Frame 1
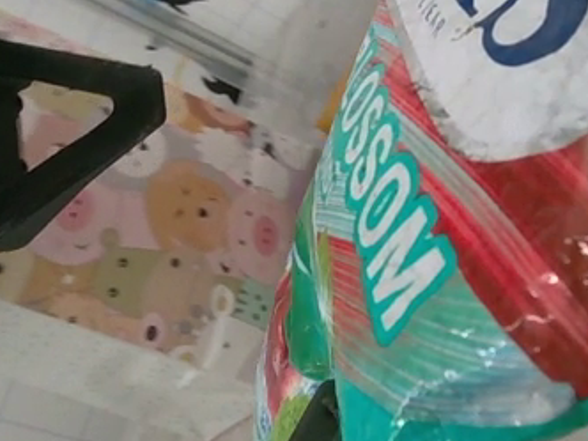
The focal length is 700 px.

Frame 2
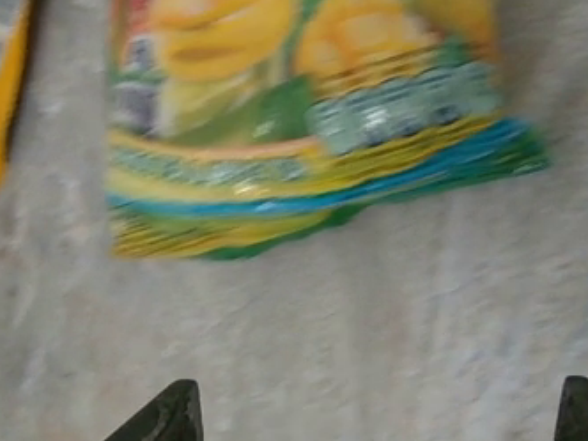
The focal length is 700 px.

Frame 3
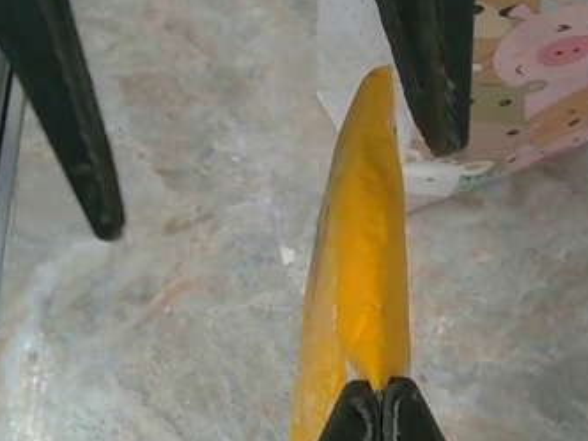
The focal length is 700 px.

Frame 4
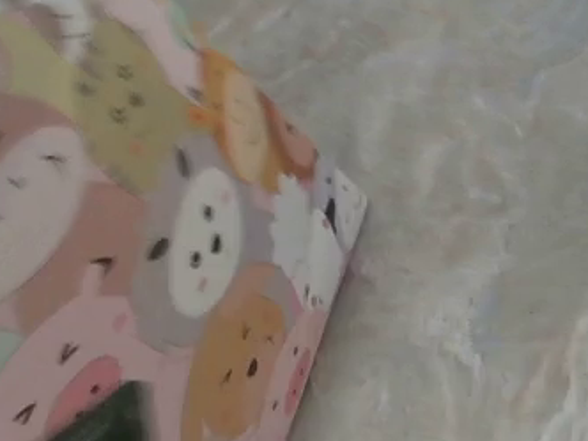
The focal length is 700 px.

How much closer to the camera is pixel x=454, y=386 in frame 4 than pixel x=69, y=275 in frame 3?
10.8 cm.
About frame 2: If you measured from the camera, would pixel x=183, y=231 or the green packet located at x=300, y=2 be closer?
The green packet located at x=300, y=2.
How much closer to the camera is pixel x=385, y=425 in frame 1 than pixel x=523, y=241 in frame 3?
34.4 cm.
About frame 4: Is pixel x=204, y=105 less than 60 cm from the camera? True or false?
True.
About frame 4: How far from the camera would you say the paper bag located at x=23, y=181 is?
Approx. 17.0 cm.
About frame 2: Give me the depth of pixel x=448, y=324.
Approx. 16.0 cm.
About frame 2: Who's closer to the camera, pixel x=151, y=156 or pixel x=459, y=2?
Pixel x=459, y=2.
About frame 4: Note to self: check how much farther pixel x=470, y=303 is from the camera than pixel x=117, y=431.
Approx. 23.5 cm.
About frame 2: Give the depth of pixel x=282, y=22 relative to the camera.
Approx. 15.1 cm.
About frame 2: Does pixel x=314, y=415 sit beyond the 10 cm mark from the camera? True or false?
True.
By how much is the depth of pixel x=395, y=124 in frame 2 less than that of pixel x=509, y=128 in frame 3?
20.4 cm.
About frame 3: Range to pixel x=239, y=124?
Approx. 46.6 cm.
